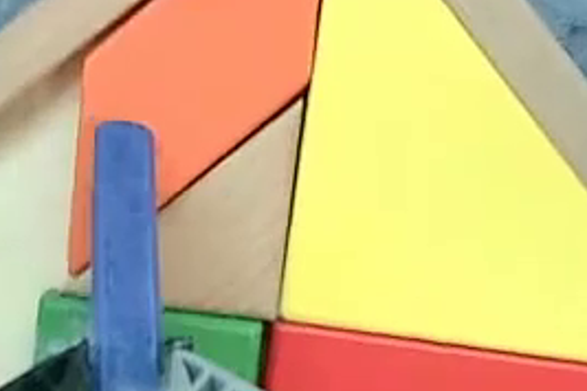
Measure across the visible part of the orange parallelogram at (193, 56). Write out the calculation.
True span ≈ 2.7 cm
Edge pixels: (145, 0), (256, 131)
Span in the image = √((256 - 145)² + (131 - 0)²) = 172 px
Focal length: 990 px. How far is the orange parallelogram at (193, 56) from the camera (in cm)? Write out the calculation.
Distance = focal length · true span / span in the image = 990 · 2.7 / 172 = 15.5 cm
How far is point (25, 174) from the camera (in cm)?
16.4
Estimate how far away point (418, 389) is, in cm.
15.5
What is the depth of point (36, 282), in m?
0.165
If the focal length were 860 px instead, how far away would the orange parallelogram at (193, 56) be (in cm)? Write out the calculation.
Distance = focal length · true span / span in the image = 860 · 2.7 / 172 = 13.5 cm
